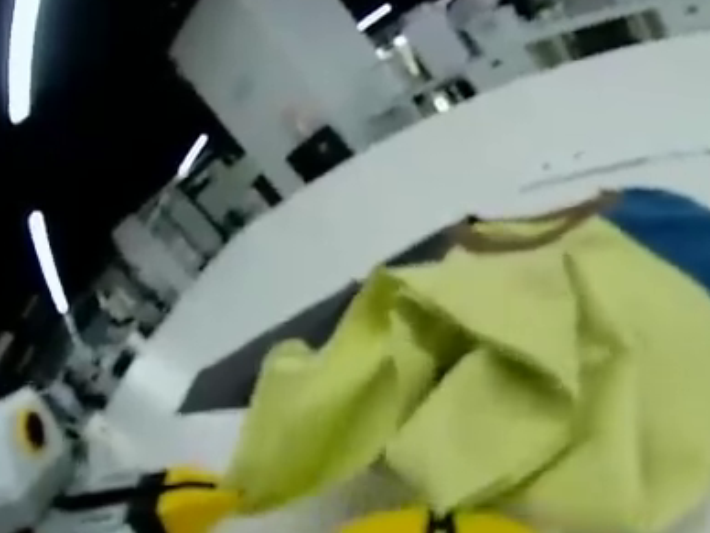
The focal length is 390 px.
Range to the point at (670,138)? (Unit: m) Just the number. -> 0.251
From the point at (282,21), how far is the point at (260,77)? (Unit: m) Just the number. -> 0.475
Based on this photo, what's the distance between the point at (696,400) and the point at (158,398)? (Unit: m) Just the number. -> 0.811
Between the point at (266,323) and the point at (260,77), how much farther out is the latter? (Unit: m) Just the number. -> 2.133
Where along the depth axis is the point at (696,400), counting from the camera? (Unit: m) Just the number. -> 0.093
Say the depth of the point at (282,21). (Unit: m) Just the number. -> 2.452
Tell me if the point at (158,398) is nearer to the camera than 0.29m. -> no
